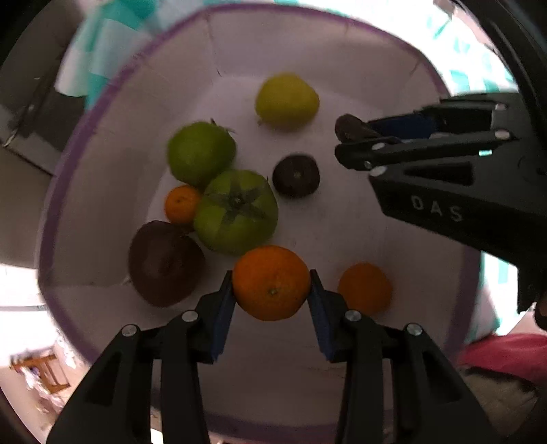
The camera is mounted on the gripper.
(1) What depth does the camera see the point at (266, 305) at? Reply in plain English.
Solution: Relative to the camera, the point at (266, 305) sits at a depth of 0.097 m.
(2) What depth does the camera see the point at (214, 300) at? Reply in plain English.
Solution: Relative to the camera, the point at (214, 300) sits at a depth of 0.088 m.
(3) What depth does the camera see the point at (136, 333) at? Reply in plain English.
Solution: Relative to the camera, the point at (136, 333) sits at a depth of 0.060 m.
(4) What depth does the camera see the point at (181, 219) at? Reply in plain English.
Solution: Relative to the camera, the point at (181, 219) sits at a depth of 0.154 m.
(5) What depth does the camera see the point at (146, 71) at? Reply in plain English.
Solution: Relative to the camera, the point at (146, 71) sits at a depth of 0.124 m.
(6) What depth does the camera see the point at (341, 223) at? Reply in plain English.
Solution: Relative to the camera, the point at (341, 223) sits at a depth of 0.185 m.
